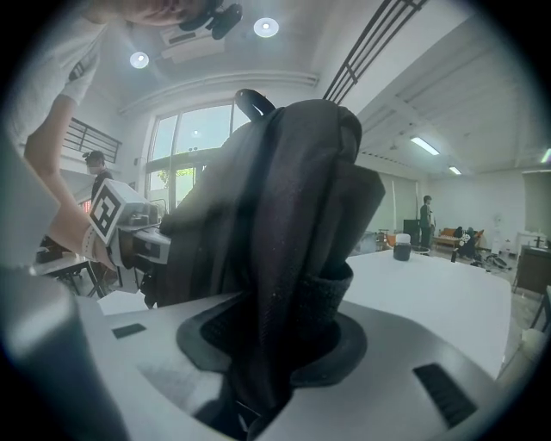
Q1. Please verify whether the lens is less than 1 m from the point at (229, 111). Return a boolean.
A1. False

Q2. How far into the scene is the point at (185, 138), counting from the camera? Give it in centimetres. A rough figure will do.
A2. I'd say 253 cm.

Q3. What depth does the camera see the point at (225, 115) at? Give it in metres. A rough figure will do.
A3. About 2.61 m.

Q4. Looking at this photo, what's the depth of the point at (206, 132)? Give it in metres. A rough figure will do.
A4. Around 2.59 m.

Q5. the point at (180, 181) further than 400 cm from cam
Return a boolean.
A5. False

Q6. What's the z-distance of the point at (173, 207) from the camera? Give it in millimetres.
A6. Looks like 2656 mm.

